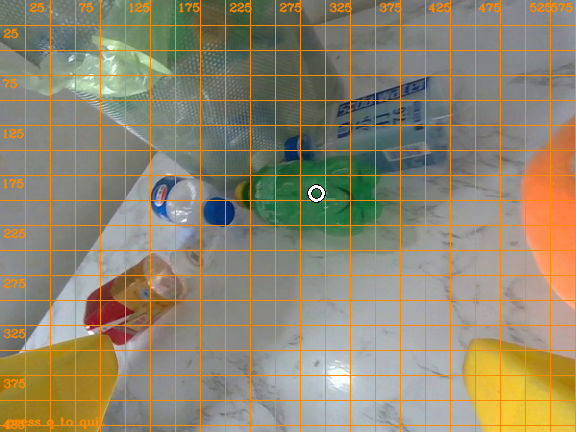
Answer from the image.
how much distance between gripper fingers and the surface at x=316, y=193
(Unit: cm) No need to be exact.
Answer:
Roughly 18 centimeters.
